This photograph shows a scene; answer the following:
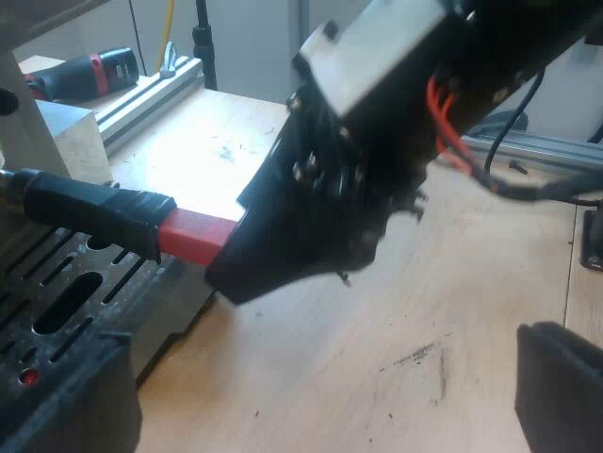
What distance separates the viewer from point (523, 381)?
11.8 cm

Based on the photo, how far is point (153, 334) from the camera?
37.0 centimetres

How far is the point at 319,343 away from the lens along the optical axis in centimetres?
41.0

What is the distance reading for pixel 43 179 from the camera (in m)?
0.314

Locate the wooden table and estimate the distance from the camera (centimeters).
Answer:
(377, 330), 41.9 centimeters

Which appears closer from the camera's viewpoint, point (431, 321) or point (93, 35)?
point (431, 321)

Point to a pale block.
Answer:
[71, 137]

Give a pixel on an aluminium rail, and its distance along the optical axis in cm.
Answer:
(151, 90), 66.4 cm

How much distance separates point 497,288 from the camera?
453mm

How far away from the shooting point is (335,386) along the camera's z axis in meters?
0.383

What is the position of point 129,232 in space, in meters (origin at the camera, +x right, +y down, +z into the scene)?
(-0.088, -0.004, 0.279)

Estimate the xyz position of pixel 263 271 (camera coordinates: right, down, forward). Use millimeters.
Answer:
(-21, 14, 259)

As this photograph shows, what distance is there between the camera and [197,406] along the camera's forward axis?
37.1 cm

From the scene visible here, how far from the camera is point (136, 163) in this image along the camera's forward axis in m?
0.588

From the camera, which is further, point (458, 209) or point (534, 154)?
point (534, 154)

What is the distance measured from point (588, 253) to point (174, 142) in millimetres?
420

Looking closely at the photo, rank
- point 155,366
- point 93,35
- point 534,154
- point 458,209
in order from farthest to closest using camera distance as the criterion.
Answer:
point 93,35, point 534,154, point 458,209, point 155,366

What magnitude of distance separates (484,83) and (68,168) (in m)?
0.396

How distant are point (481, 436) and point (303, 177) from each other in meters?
0.222

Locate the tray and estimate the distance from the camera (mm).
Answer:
(66, 283), 381 mm

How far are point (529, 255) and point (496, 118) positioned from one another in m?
0.184
